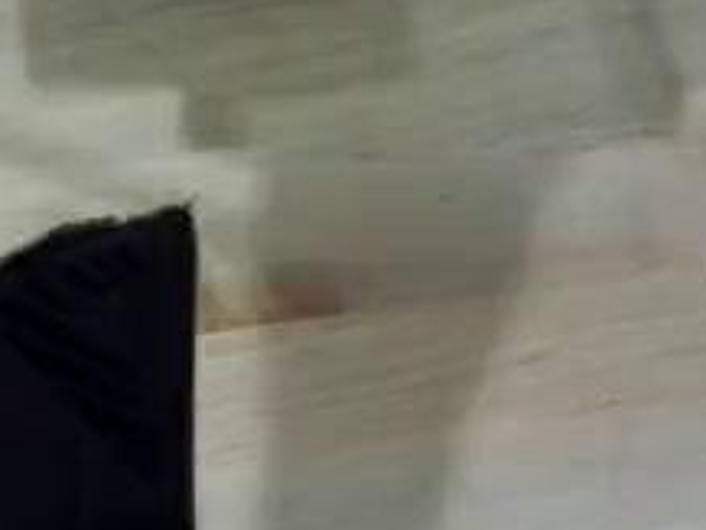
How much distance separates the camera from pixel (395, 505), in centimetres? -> 37.4 cm.
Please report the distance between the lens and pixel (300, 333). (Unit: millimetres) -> 340 mm.
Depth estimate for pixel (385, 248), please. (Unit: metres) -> 0.331 m.
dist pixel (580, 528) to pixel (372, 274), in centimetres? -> 11.4 cm.
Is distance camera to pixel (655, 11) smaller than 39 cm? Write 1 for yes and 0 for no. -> 1
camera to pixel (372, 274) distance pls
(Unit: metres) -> 0.334 m.
